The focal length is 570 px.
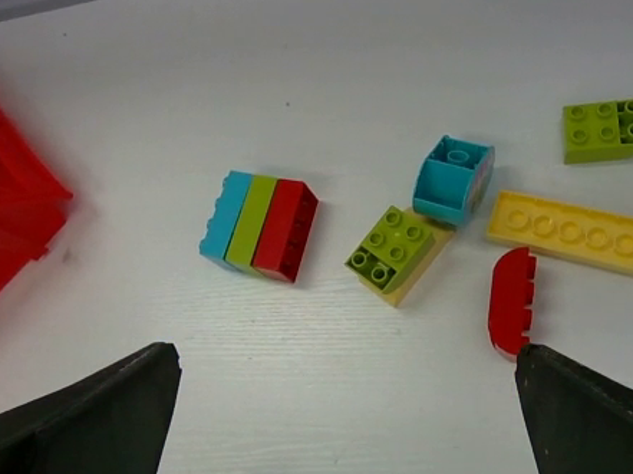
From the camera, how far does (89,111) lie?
508mm

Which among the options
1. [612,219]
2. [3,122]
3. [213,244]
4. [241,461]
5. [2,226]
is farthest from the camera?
[3,122]

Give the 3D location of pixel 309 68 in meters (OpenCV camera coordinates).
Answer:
(-0.005, -0.130, 0.448)

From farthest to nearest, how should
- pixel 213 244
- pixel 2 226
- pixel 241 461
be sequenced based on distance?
pixel 2 226 → pixel 213 244 → pixel 241 461

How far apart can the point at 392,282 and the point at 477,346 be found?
6.7 cm

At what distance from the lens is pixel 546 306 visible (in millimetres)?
331

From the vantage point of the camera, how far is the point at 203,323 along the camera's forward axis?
0.401 meters

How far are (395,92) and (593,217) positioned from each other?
0.165 metres

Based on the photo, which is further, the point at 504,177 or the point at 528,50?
the point at 528,50

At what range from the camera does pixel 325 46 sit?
45.0 cm

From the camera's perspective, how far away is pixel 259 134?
0.442m

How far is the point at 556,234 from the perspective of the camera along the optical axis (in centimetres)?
33.7

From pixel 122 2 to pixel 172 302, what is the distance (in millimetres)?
301

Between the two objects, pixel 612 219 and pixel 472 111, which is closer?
pixel 612 219

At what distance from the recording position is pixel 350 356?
1.179 ft

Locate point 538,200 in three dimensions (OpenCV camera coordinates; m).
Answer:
(0.136, -0.022, 0.343)

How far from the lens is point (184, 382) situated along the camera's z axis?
0.391 m

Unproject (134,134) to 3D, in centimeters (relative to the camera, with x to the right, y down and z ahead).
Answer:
(-15.1, -8.5, 48.3)

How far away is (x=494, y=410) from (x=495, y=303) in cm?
6.4

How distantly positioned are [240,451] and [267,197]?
0.168 metres

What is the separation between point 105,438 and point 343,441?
0.842ft

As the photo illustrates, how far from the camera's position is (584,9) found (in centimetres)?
39.0

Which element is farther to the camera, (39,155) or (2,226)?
(39,155)
